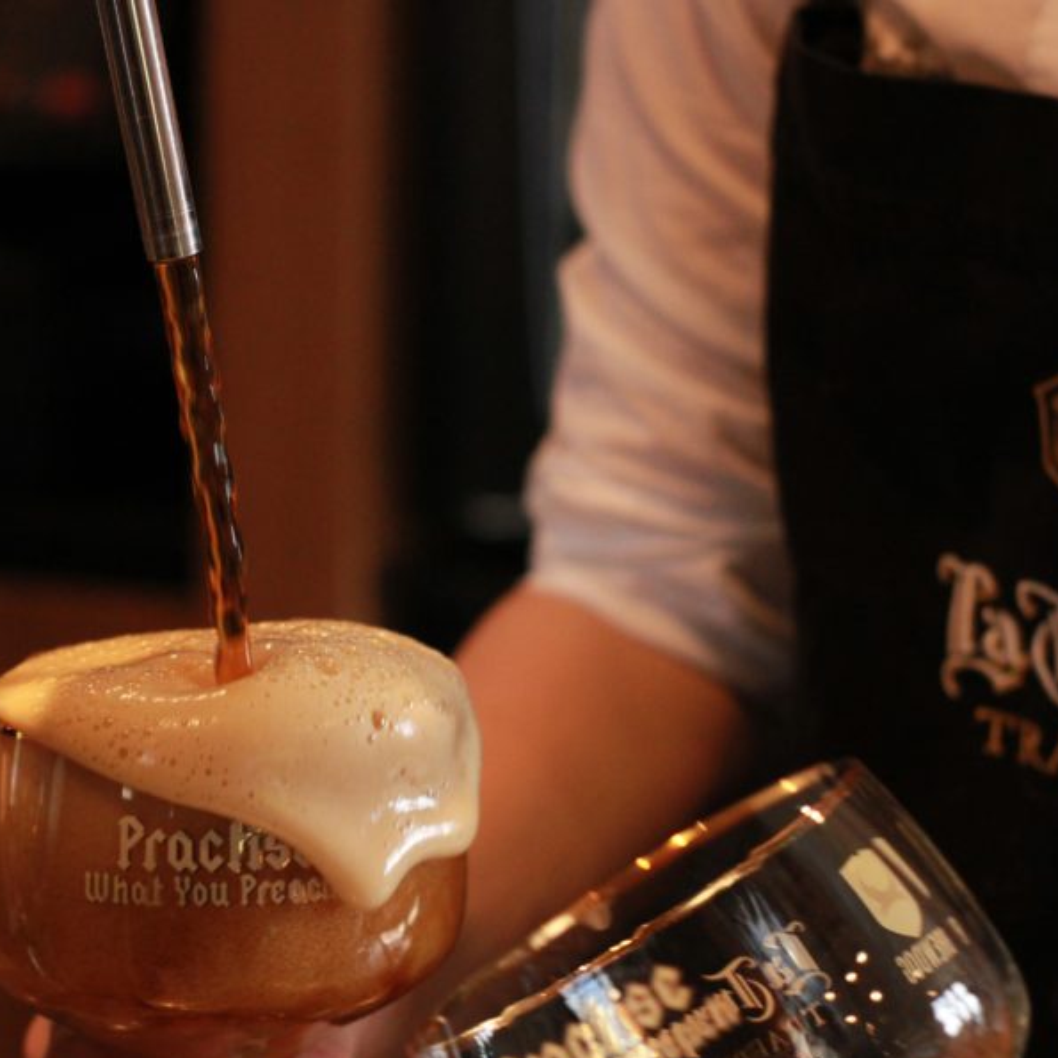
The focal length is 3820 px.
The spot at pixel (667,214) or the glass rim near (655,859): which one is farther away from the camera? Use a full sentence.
Ranking the spot at pixel (667,214) and the glass rim near (655,859) by depth, the farther comes out as the spot at pixel (667,214).
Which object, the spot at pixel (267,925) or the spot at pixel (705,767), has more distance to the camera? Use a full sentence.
As for the spot at pixel (267,925) and the spot at pixel (705,767), the farther away is the spot at pixel (705,767).
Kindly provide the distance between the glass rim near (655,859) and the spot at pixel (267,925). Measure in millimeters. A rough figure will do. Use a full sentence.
Measured point to point, the glass rim near (655,859) and the spot at pixel (267,925) are 117 millimetres apart.
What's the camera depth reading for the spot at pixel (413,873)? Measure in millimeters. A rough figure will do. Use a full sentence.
The depth of the spot at pixel (413,873) is 582 millimetres.
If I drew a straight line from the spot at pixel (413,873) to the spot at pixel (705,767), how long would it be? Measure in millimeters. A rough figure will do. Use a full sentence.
The straight-line distance between the spot at pixel (413,873) and the spot at pixel (705,767) is 334 millimetres.
